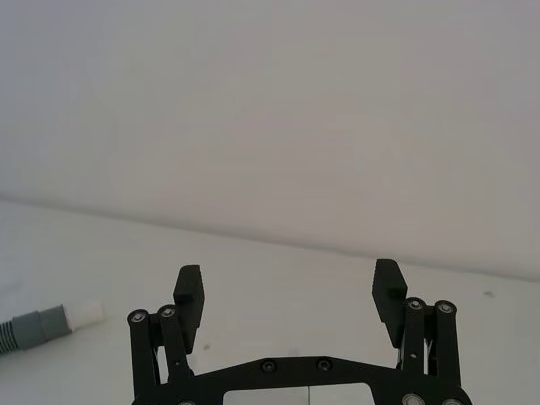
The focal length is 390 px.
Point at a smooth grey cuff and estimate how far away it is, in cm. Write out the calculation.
Location: (35, 328)
Endpoints: (35, 311), (45, 342)
Size in the image = √((45 − 35)² + (342 − 311)²) = 33 px
Actual size ≈ 2.9 cm
Depth = focal length × actual size / size in the image = 390 × 2.9 / 33 = 34.3 cm
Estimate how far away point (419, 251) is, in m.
0.496
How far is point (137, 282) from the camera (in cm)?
44.5
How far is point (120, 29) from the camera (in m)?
0.424
